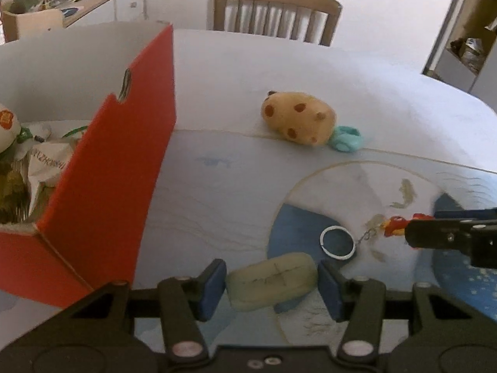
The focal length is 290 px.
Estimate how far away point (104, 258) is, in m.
0.129
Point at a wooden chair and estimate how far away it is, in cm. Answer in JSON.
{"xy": [275, 11], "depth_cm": 90.9}
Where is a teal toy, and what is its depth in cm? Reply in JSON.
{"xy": [348, 138], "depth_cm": 28.3}
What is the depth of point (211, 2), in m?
0.923
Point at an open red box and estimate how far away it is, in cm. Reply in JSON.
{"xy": [117, 182], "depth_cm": 14.5}
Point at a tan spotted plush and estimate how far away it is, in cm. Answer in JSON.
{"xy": [299, 117], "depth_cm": 26.0}
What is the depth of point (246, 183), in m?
0.247
